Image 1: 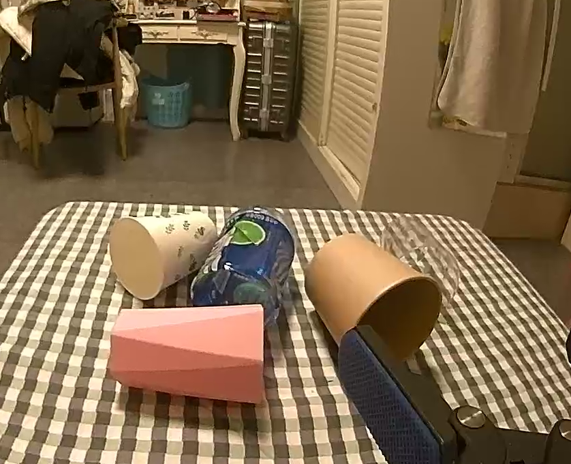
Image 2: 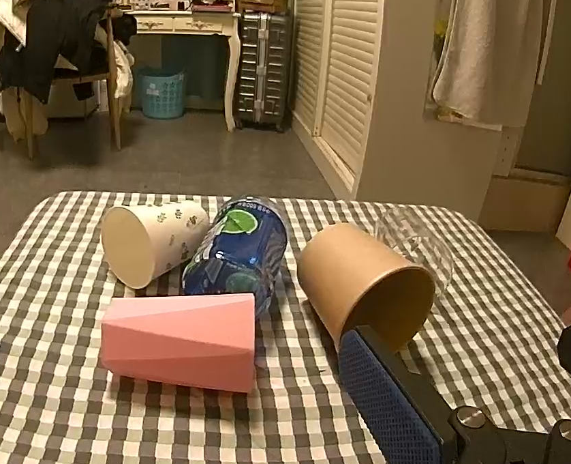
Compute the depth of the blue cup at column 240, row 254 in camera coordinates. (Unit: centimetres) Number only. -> 30.8
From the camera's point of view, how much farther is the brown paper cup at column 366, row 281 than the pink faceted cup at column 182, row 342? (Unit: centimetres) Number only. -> 4.2
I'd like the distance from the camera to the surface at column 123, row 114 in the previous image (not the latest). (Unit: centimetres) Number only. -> 188.4
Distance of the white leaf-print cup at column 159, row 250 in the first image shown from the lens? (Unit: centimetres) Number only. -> 31.8
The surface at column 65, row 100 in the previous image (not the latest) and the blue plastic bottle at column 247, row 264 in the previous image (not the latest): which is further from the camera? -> surface at column 65, row 100 in the previous image (not the latest)
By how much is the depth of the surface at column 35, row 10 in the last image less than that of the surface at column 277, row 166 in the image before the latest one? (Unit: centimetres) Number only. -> 89.3
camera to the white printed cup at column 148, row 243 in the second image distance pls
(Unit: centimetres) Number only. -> 31.7
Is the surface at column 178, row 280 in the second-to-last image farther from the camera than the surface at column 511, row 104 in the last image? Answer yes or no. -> No
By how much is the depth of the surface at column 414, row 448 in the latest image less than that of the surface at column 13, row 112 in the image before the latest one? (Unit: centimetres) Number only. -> 163.0
